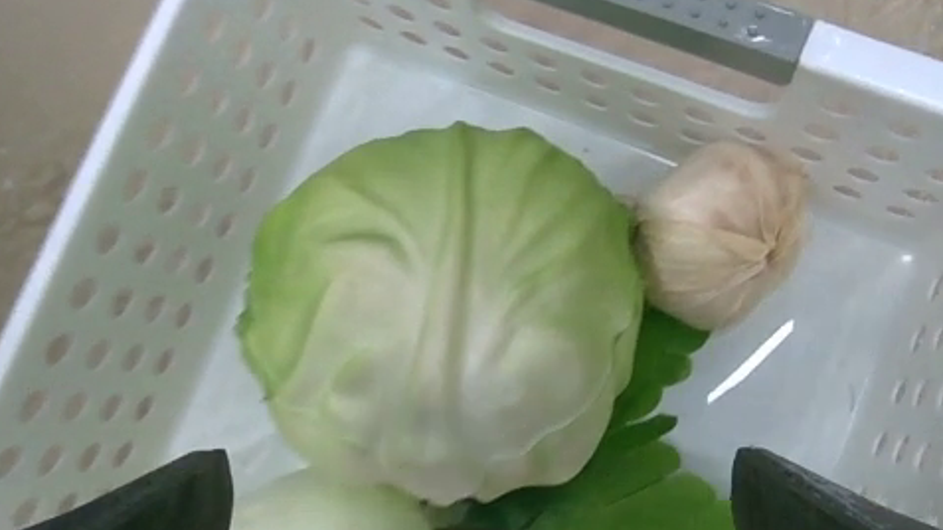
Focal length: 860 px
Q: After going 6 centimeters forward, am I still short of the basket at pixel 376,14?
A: yes
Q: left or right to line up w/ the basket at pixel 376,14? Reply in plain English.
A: Left, as far as I can tell.
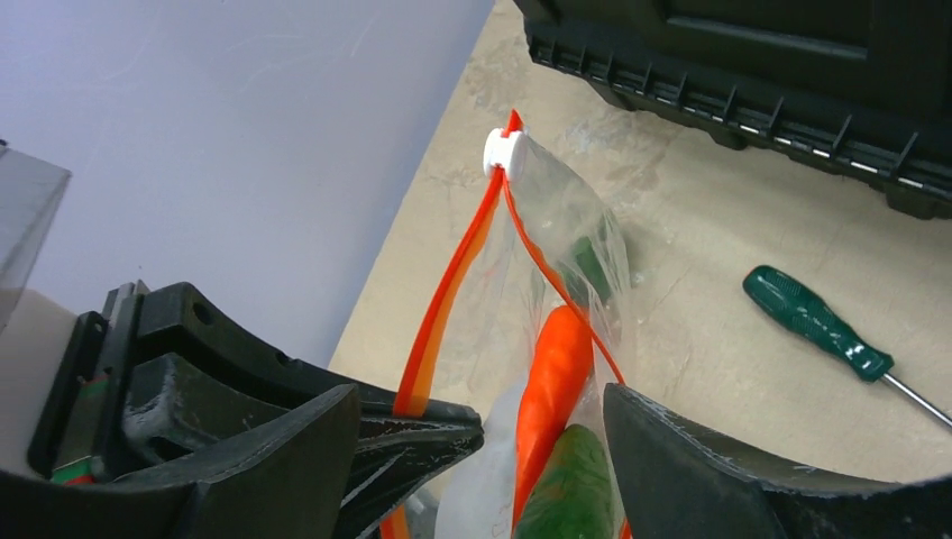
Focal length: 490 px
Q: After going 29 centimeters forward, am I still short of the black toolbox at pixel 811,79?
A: no
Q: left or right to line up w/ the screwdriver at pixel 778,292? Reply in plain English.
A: Right, as far as I can tell.
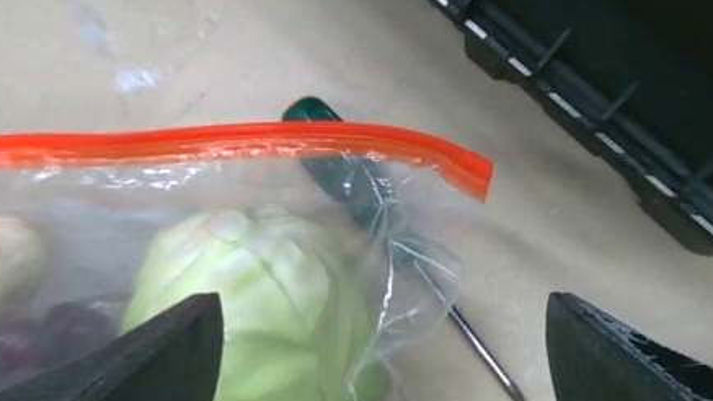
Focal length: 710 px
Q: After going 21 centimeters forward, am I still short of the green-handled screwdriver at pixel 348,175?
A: no
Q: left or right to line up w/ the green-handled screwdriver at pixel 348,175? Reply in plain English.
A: Left, as far as I can tell.
